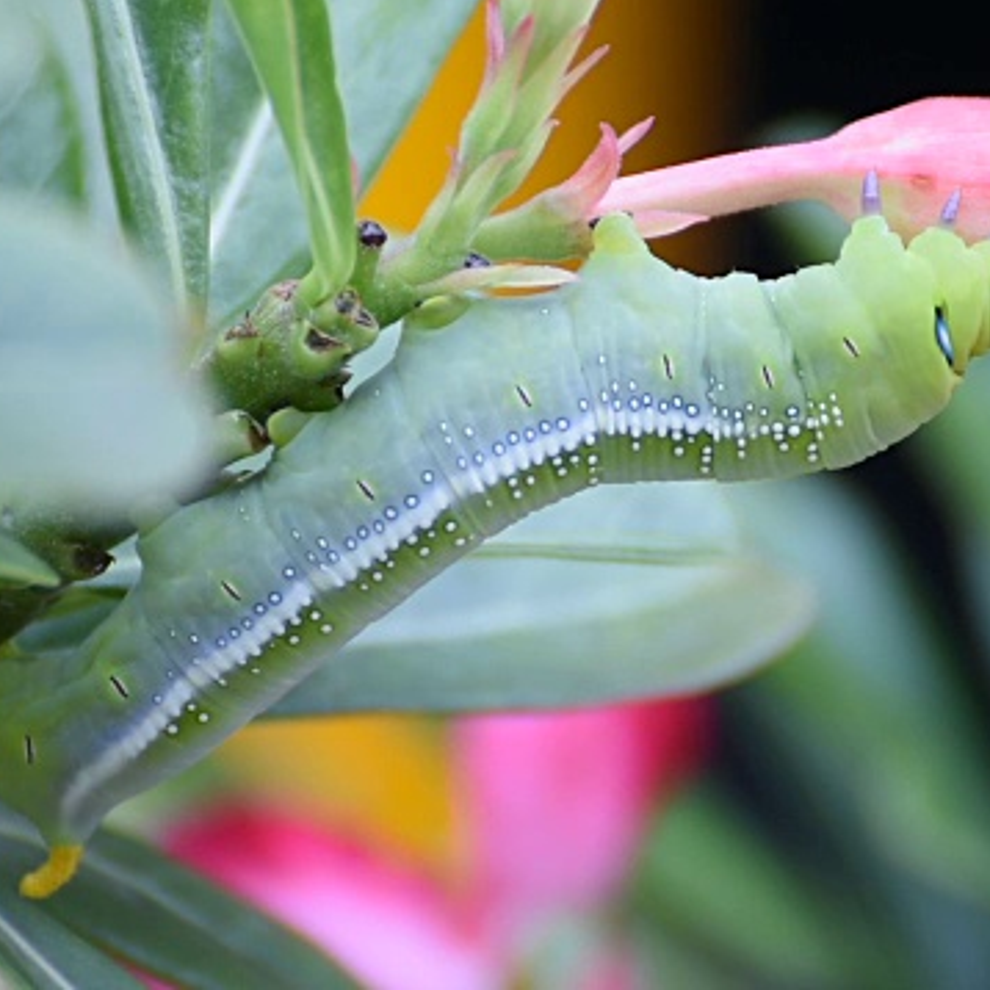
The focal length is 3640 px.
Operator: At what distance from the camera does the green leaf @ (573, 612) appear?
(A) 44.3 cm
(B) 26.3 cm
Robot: (B)
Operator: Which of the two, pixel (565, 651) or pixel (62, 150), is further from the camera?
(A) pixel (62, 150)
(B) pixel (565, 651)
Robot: (B)
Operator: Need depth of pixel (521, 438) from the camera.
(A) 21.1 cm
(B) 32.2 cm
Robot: (A)
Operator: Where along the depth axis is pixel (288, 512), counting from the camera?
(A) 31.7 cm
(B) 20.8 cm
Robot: (B)
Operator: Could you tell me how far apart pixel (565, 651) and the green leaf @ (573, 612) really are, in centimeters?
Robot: 0.9 cm
